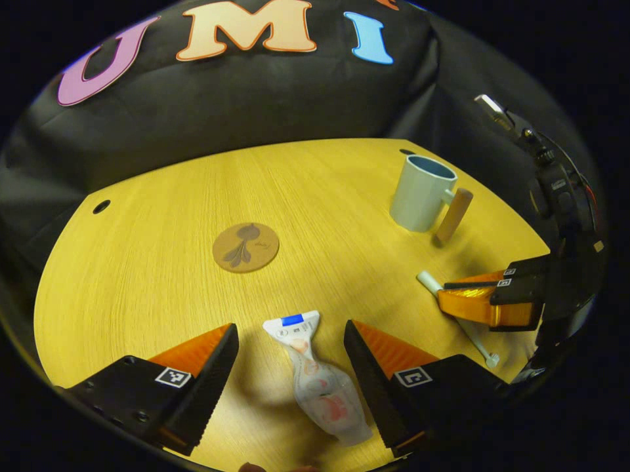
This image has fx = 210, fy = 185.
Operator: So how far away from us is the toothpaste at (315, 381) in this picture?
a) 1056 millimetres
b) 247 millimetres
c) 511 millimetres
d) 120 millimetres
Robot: d) 120 millimetres
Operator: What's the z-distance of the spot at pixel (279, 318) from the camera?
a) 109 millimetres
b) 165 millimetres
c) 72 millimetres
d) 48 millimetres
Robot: b) 165 millimetres
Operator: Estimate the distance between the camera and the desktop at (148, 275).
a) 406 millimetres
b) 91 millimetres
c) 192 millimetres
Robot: c) 192 millimetres
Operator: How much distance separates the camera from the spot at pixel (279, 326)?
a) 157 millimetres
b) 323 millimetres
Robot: a) 157 millimetres
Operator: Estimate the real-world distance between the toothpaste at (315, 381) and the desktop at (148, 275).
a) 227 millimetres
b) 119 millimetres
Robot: a) 227 millimetres
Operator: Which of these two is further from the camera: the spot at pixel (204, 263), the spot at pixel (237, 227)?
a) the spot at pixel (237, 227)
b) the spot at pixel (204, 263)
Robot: a) the spot at pixel (237, 227)
